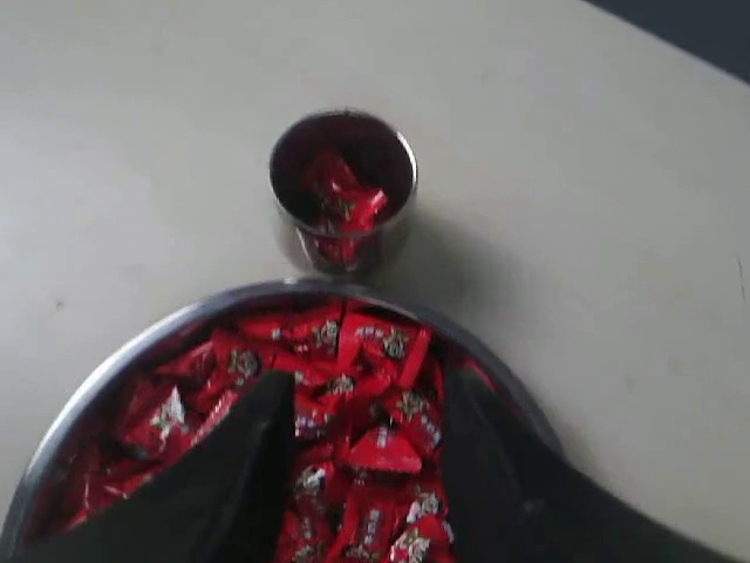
<question>Using camera axes x right, y down, z forward, what displacement in inches would take the gripper's fingertips to the small steel cup?</question>
<answer>[0.1, -3.2, 6.3]</answer>
